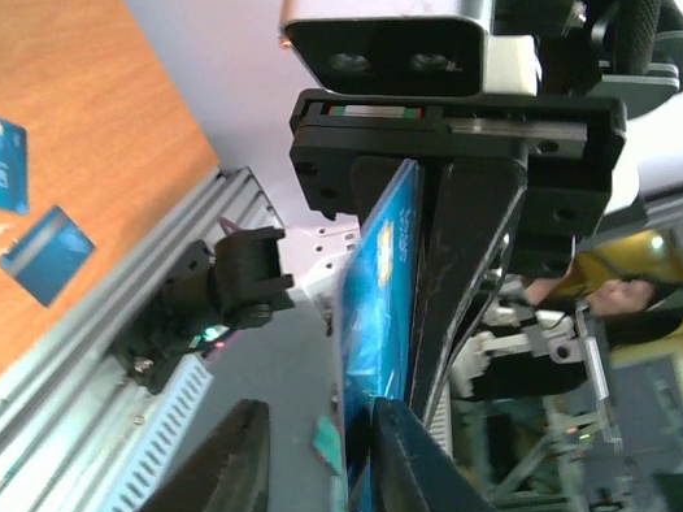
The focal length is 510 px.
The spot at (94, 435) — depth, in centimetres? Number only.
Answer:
41
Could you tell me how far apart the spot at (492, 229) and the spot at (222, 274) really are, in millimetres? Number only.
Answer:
370
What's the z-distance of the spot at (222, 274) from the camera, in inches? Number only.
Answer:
19
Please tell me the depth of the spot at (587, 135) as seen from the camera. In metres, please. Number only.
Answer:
0.15
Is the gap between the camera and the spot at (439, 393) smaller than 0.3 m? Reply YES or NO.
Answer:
YES
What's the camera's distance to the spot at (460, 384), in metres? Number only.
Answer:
1.45
